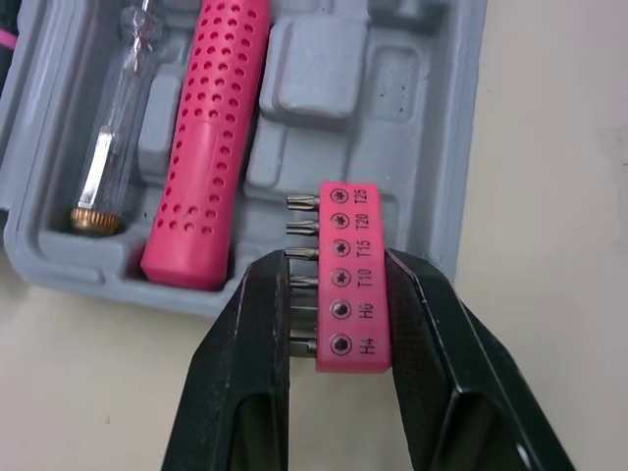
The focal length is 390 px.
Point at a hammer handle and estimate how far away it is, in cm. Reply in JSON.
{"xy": [211, 138], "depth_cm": 10.7}
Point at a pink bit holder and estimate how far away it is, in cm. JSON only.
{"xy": [351, 285], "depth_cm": 8.8}
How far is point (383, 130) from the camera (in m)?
0.122
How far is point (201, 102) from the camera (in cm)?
10.8
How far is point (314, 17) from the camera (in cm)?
10.9
